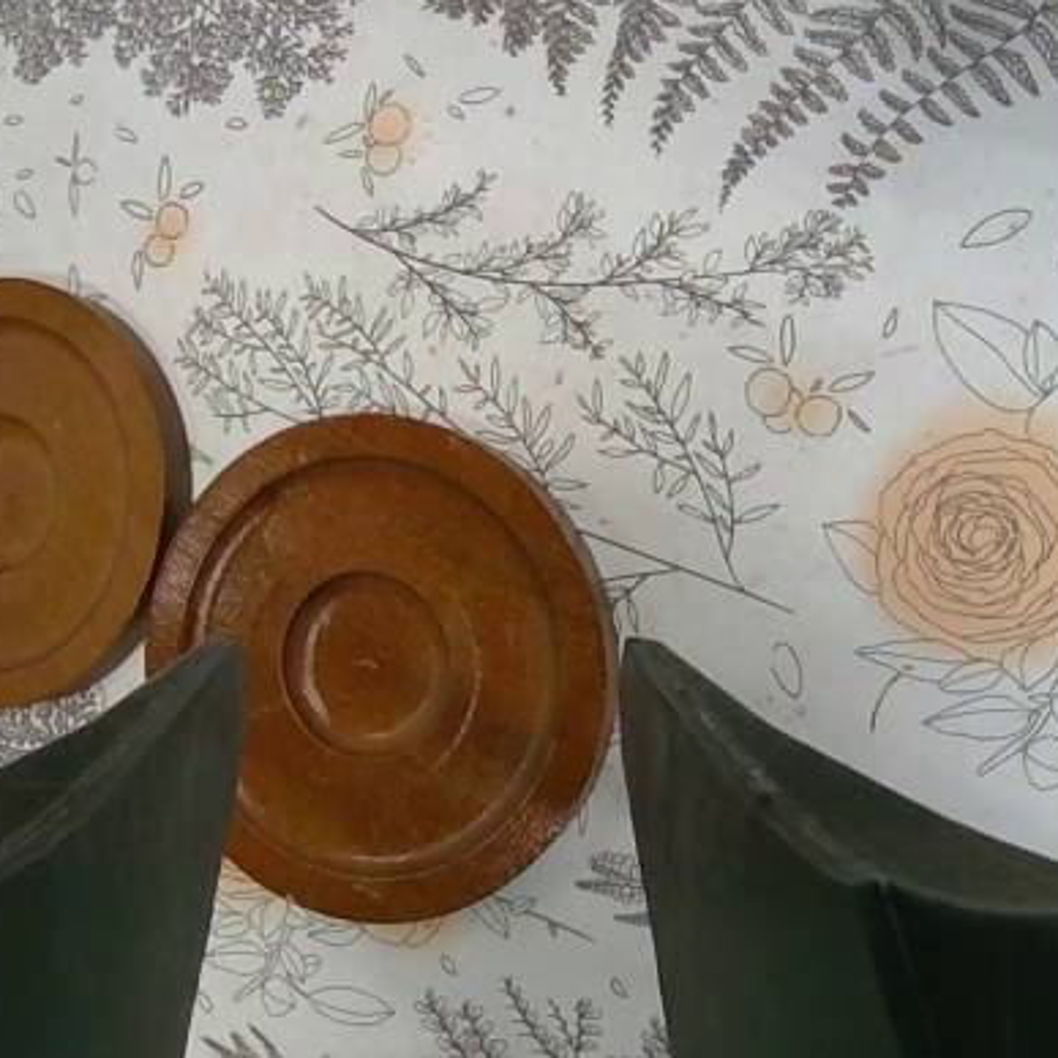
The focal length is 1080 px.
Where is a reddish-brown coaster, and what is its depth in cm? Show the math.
Position in the image: (404, 590)
Edge pixels: (290, 429), (491, 892)
Apparent size = sqrt((491 - 290)^2 + (892 - 429)^2) = 505 px
True size ≈ 10.7 cm
Distance from the camera = focal length * true size / apparent size = 1080 * 10.7 / 505 = 22.9 cm
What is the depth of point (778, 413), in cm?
21.0
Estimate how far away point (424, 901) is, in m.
0.225
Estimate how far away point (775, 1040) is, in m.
0.080
